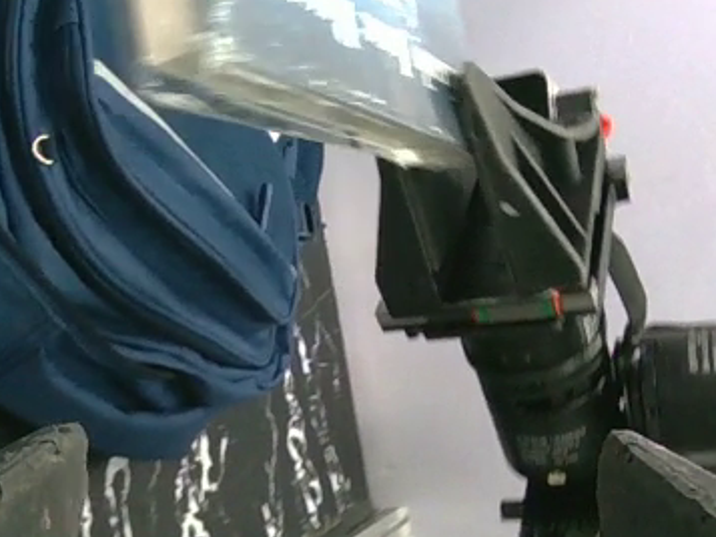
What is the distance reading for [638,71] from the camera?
758mm

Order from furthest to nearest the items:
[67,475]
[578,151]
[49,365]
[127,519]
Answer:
[127,519] → [49,365] → [578,151] → [67,475]

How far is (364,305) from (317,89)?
0.67m

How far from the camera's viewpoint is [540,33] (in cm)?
78.6

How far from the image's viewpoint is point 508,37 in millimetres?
801

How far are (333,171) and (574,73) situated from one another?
0.792 ft

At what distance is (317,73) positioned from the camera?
17.8cm

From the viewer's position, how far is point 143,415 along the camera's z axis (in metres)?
0.44

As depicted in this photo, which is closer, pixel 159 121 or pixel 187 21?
pixel 187 21

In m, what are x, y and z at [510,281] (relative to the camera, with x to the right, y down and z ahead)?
(0.052, 0.005, 0.295)

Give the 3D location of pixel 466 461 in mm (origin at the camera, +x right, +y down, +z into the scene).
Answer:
(105, 187, 824)

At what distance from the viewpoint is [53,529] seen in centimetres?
13.2

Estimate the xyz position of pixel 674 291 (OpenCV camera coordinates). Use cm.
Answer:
(27.2, 2.1, 74.5)

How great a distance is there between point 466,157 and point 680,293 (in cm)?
54.1

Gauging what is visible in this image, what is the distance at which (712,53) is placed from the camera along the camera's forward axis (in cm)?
73.4

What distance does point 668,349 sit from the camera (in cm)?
34.7

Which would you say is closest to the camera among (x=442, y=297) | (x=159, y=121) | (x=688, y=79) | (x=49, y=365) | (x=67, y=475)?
(x=67, y=475)

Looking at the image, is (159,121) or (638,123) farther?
(638,123)

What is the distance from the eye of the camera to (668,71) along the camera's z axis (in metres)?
0.75

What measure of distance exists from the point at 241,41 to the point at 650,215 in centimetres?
65.8

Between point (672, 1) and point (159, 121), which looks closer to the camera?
point (159, 121)

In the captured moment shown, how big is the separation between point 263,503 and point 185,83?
536 millimetres

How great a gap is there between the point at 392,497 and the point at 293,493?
0.20 meters
